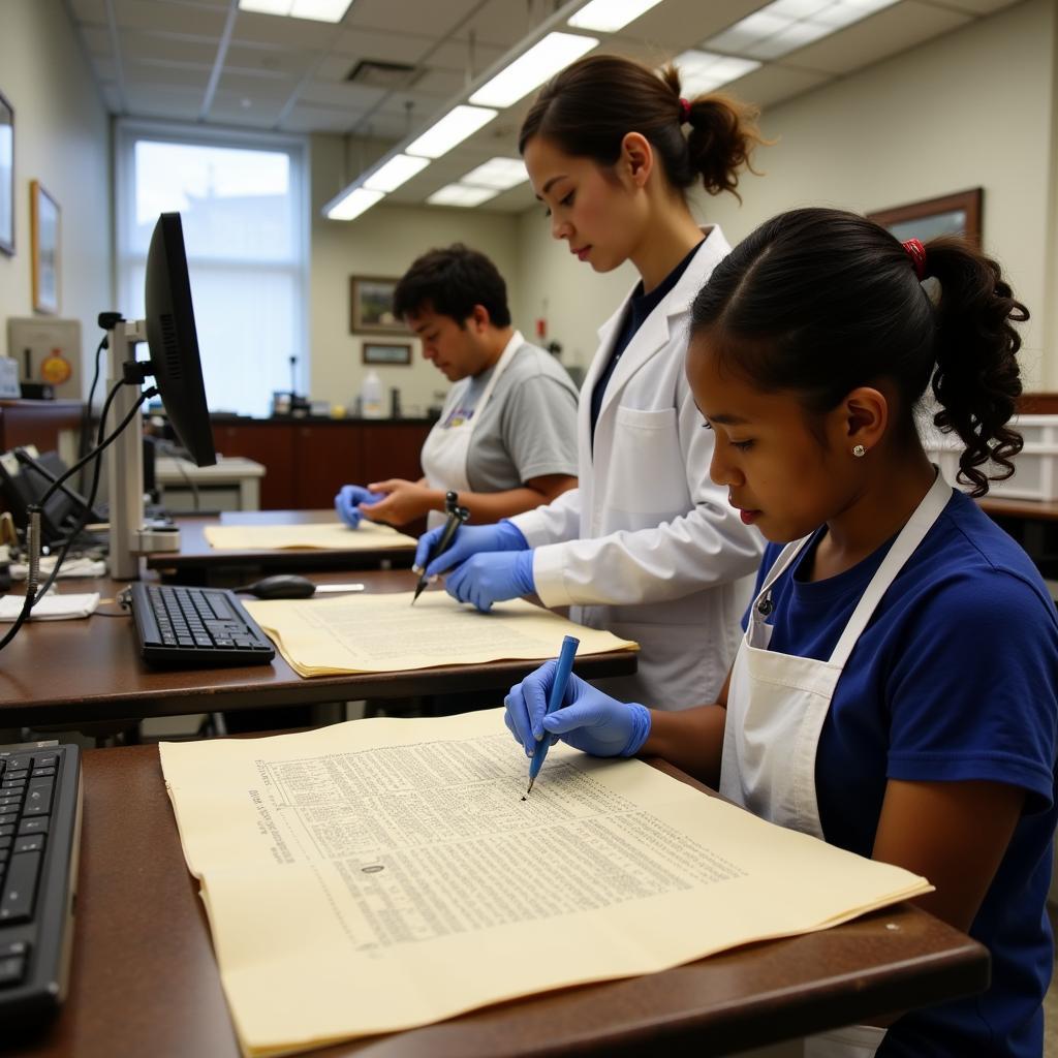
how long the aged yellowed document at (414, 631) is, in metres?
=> 0.47
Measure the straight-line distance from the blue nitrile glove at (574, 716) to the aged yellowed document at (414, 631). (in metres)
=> 0.49
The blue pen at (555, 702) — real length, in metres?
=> 0.15
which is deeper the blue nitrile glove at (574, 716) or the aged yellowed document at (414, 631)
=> aged yellowed document
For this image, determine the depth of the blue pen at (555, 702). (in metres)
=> 1.44
